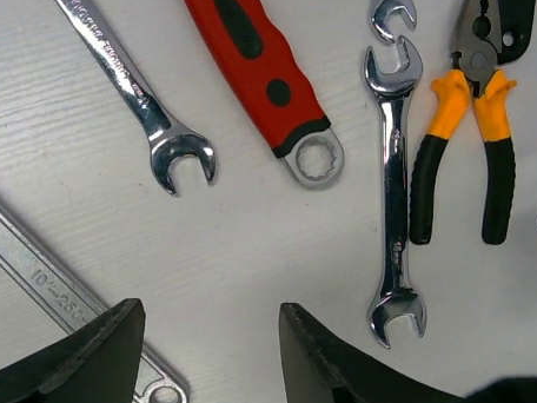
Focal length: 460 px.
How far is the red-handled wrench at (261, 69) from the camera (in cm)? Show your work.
True size ≈ 3.4 cm
Edges: (232, 87), (291, 52)
Size in pixels = √((291 - 232)² + (87 - 52)²) = 69 px
Depth = focal length · true size / size in pixels = 460 · 3.4 / 69 = 22.7 cm
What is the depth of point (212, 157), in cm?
24.2
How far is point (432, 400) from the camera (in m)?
0.071
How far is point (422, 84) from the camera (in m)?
0.251
